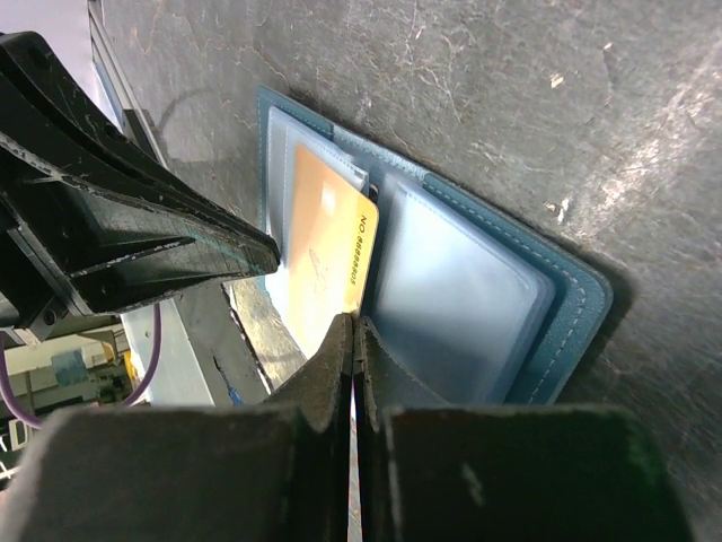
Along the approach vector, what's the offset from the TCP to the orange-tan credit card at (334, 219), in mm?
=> Close to 26 mm.
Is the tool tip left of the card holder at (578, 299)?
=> Yes
